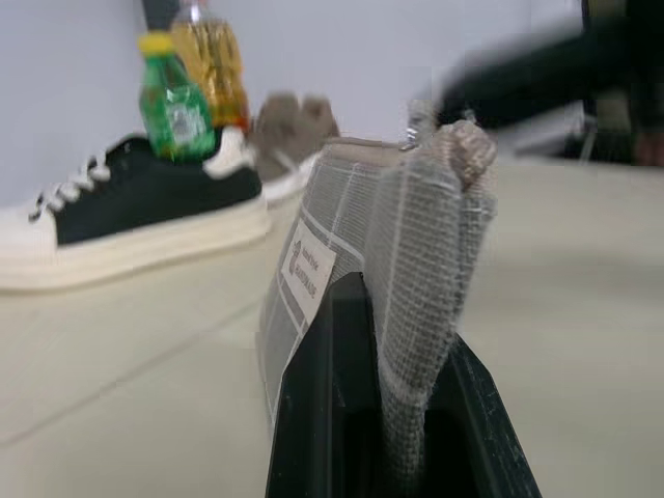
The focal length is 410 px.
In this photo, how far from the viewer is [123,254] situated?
1.144ft

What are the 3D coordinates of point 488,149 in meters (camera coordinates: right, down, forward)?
(0.024, -0.015, 0.062)

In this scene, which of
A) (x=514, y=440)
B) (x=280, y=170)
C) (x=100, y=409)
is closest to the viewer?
(x=514, y=440)

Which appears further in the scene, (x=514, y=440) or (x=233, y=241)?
(x=233, y=241)

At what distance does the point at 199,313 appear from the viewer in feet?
0.965

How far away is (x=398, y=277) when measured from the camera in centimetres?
6.1

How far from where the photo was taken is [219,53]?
1.746 ft

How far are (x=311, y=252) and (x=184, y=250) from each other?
25.6 cm

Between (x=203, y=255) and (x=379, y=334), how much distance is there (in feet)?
1.121

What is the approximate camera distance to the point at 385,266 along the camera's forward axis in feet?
0.216

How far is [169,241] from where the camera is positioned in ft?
1.190

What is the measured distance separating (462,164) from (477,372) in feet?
0.101

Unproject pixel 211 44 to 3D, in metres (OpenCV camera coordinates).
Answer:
(-0.153, -0.266, 0.525)

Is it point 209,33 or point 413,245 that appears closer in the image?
point 413,245

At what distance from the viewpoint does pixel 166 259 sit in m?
0.365

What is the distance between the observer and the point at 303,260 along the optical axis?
15.2cm

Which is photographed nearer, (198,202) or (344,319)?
(344,319)

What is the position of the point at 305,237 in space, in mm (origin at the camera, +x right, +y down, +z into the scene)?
(-9, -5, 155)

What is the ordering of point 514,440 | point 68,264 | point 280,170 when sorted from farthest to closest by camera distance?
1. point 280,170
2. point 68,264
3. point 514,440

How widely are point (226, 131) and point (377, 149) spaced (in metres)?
0.295

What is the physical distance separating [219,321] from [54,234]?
16.9cm

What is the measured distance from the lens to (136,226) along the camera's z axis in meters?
0.350

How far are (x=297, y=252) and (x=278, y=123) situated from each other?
39.6 cm
